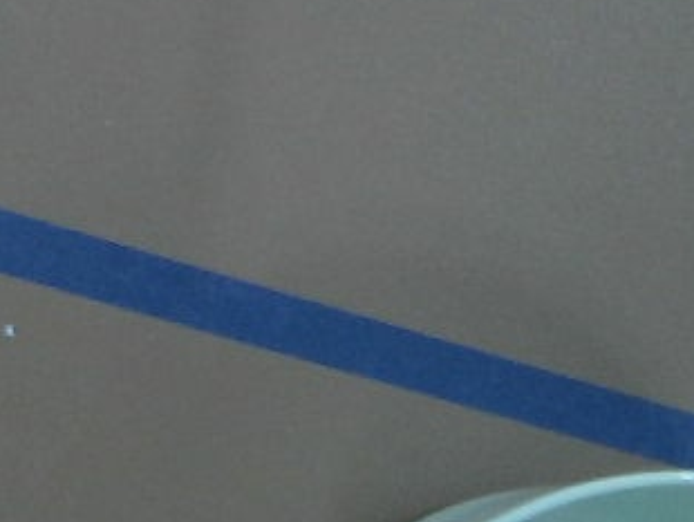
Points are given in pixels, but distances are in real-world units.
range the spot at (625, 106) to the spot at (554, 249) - 30mm
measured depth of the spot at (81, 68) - 171mm
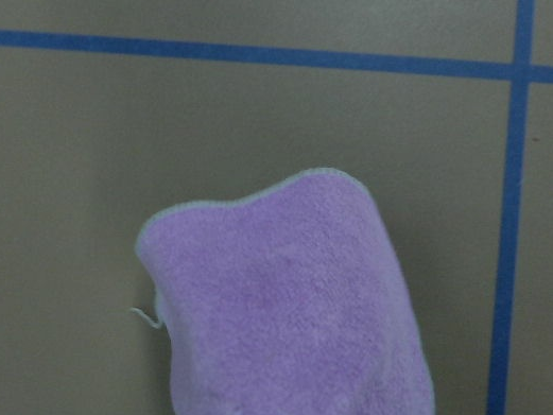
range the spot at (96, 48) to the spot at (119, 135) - 55mm
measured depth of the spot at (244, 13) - 295mm
